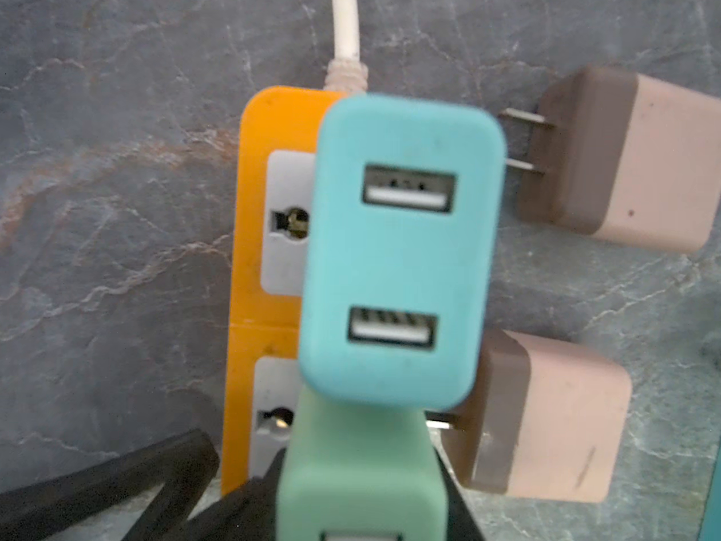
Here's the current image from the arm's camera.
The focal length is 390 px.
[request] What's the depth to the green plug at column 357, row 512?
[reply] Around 5.9 centimeters
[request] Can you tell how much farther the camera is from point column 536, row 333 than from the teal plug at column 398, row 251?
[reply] Around 8.4 centimeters
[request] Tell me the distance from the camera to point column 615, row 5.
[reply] Around 12.0 centimeters
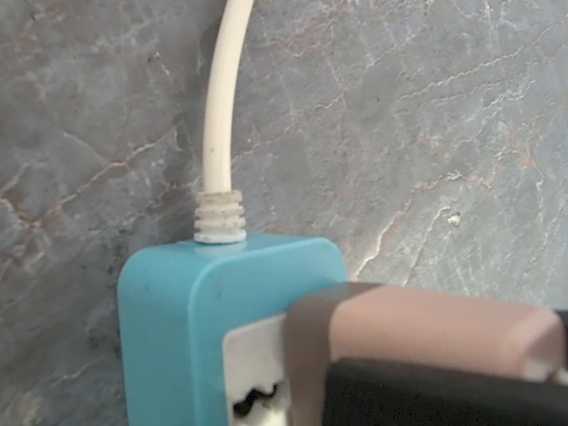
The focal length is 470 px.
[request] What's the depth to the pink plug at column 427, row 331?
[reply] Around 8.7 centimeters
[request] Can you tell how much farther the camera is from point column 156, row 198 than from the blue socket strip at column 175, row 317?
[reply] Around 2.6 centimeters
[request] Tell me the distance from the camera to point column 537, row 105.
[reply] Around 30.4 centimeters
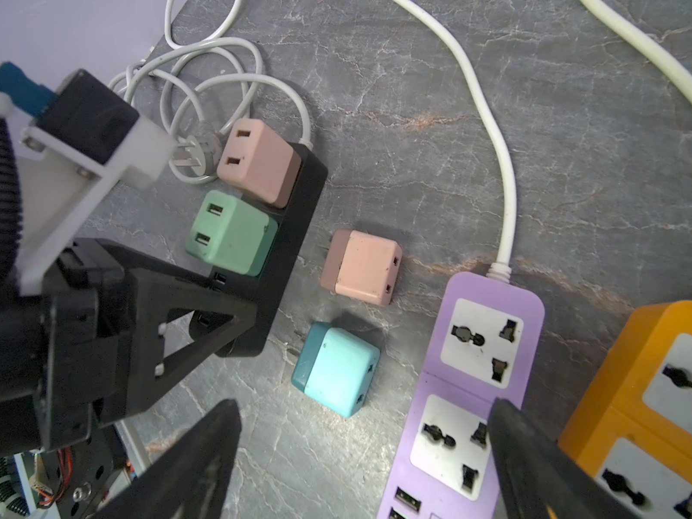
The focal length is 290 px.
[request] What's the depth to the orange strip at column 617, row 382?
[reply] Around 12.7 centimeters
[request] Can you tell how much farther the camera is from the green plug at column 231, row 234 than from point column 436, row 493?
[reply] Around 3.6 centimeters
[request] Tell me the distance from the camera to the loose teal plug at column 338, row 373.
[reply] Around 18.0 centimeters
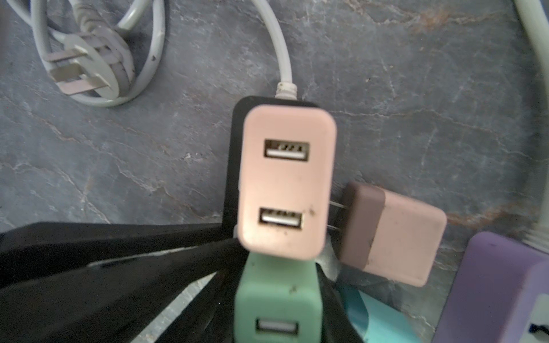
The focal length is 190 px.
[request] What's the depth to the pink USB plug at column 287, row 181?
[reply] Around 5.3 centimeters
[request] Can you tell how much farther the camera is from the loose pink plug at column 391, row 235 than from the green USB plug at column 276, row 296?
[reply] Around 3.8 centimeters
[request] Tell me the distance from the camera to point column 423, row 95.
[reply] Around 11.6 centimeters
